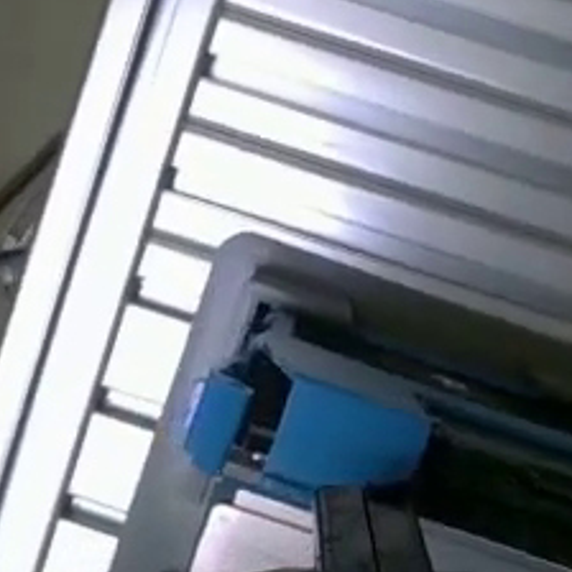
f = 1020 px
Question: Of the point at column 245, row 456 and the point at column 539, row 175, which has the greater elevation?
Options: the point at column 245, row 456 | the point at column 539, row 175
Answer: the point at column 245, row 456

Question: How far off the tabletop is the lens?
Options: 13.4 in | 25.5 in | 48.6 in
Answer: 13.4 in

